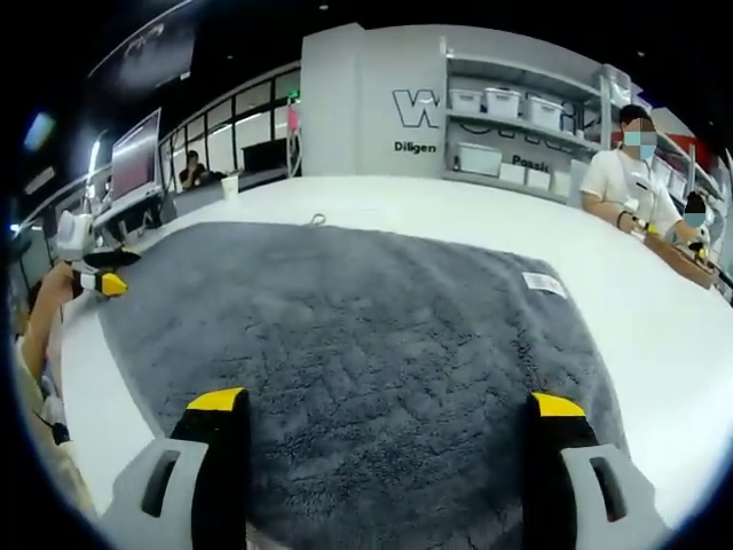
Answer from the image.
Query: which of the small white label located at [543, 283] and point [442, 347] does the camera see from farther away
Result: the small white label located at [543, 283]
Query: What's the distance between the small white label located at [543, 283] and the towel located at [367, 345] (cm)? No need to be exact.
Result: ~20 centimetres
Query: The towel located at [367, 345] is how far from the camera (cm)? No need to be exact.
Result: ~15 centimetres
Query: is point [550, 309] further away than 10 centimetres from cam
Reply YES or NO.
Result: YES
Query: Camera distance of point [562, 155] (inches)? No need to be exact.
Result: ~69 inches
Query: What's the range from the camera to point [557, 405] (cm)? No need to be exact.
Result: ~8 centimetres
